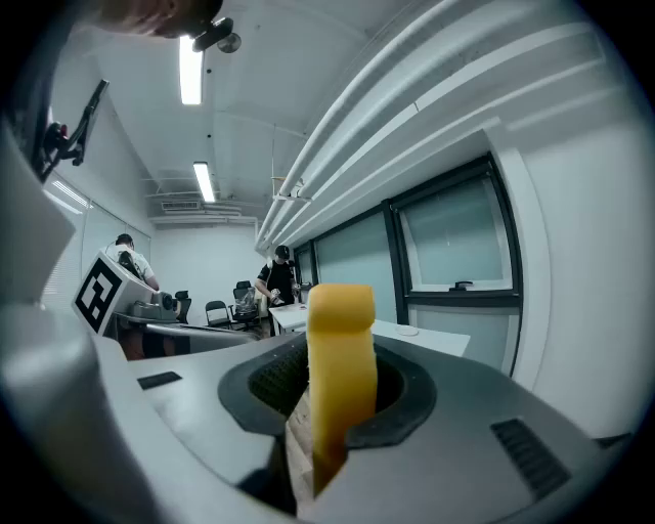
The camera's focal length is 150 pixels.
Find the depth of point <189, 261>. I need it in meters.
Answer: 3.09 meters.
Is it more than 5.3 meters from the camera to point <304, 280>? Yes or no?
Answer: No.
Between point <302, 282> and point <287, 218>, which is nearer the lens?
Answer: Point <287, 218>.
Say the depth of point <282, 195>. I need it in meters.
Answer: 1.44 meters.
